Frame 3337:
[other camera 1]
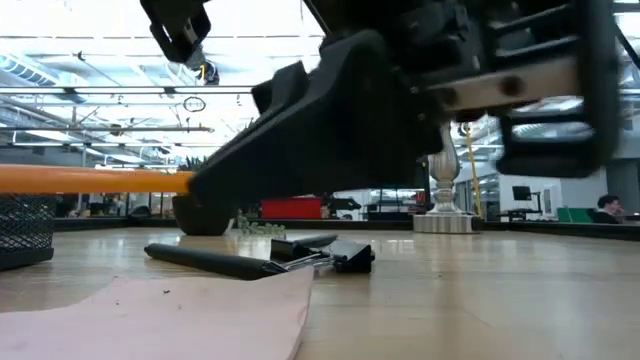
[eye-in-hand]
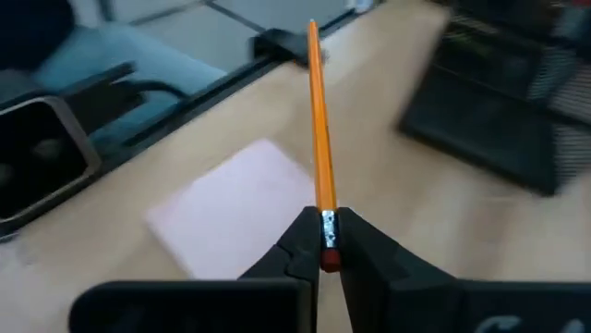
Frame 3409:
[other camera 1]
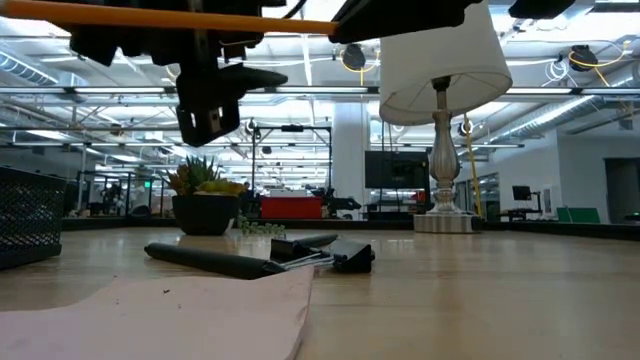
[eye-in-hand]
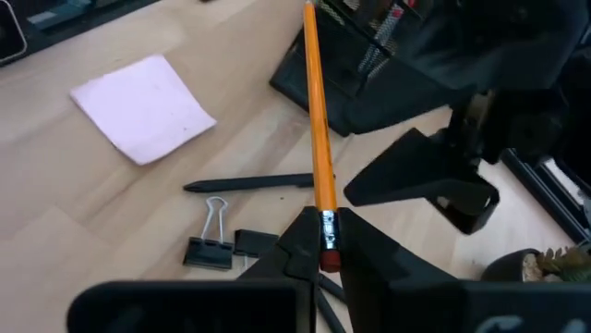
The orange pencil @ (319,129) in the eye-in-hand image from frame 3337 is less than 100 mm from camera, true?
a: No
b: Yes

a

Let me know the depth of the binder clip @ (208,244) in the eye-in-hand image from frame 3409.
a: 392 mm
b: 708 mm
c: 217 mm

c

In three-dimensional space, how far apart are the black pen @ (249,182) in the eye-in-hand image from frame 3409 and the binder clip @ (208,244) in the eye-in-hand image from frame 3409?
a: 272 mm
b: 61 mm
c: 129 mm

b

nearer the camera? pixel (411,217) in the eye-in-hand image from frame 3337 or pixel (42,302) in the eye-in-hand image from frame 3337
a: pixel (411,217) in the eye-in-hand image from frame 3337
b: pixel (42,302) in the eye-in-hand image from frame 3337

b

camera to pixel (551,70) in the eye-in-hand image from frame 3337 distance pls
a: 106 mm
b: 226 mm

b

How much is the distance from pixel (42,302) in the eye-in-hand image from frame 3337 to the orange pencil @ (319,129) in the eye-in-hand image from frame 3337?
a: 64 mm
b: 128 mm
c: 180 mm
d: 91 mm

b

